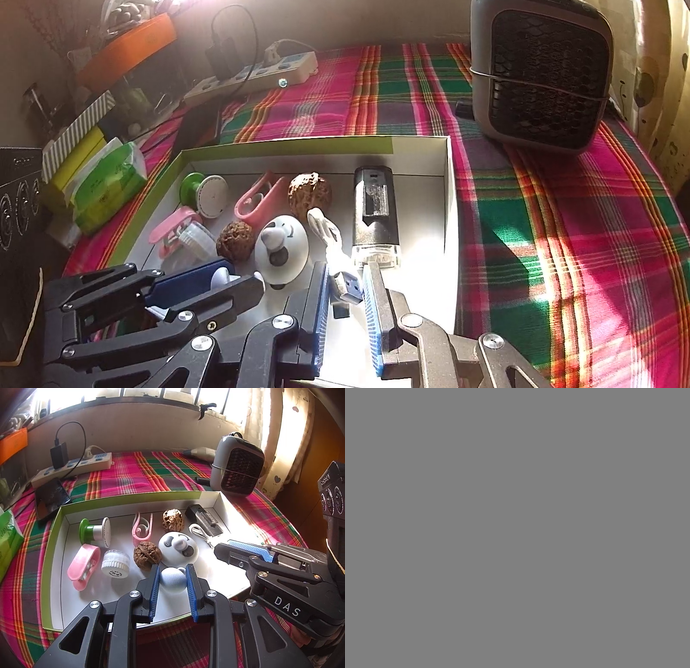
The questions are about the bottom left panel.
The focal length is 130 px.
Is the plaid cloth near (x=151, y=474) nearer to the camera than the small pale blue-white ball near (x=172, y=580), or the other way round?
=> the small pale blue-white ball
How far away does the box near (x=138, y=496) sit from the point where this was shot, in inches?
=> 6.4 inches
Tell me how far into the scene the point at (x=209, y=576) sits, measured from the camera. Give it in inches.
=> 5.6 inches
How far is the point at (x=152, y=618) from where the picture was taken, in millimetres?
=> 69 millimetres
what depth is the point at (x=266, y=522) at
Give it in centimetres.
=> 24.4 centimetres
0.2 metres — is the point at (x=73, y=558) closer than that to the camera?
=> yes
